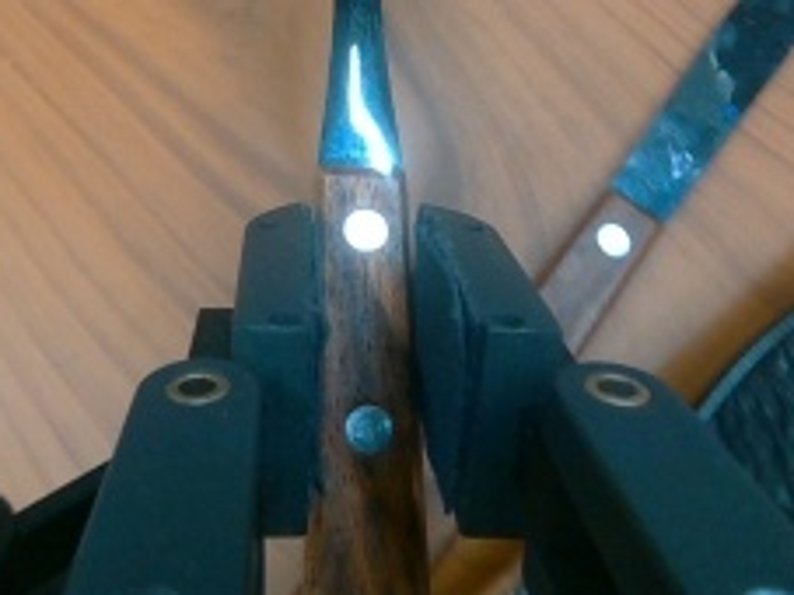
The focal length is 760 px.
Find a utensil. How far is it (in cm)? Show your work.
Position in the image: (750, 43)
Opposite edges: (677, 86), (731, 125)
Apparent size = sqrt((731 - 677)^2 + (125 - 86)^2) = 67 px
True size ≈ 1.3 cm
Depth = focal length * true size / apparent size = 760 * 1.3 / 67 = 14.7 cm
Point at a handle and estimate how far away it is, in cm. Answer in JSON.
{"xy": [362, 544], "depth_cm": 8.6}
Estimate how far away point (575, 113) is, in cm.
15.9
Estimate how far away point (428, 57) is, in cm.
16.4
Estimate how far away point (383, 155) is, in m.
0.103
